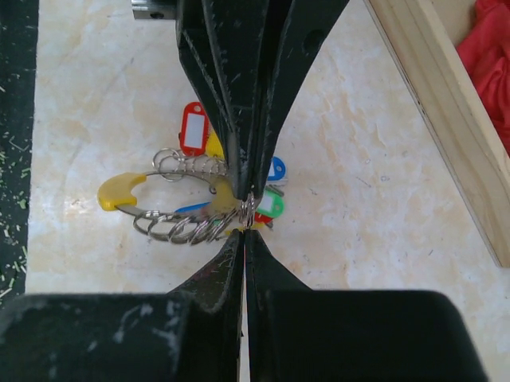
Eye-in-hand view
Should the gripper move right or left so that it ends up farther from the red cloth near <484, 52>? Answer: Left.
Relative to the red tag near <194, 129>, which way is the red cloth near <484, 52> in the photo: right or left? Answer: Right.
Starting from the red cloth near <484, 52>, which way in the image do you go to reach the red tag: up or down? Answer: Down.
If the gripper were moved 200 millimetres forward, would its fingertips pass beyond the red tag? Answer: Yes.
